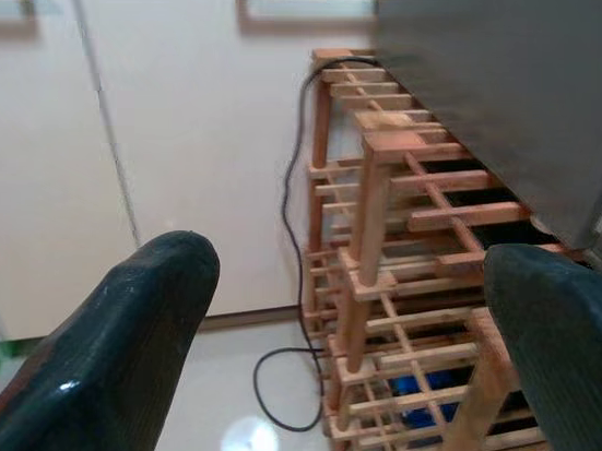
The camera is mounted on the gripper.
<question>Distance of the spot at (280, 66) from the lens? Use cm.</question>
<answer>61.9 centimetres.</answer>
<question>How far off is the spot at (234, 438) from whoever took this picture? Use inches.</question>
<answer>32.9 inches.</answer>
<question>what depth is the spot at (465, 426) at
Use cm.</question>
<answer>32.9 centimetres.</answer>
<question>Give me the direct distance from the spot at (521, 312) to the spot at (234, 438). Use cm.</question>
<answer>85.6 centimetres.</answer>
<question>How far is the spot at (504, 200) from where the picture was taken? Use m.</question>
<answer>0.354 metres.</answer>
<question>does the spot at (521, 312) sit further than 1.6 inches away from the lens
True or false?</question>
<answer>True.</answer>
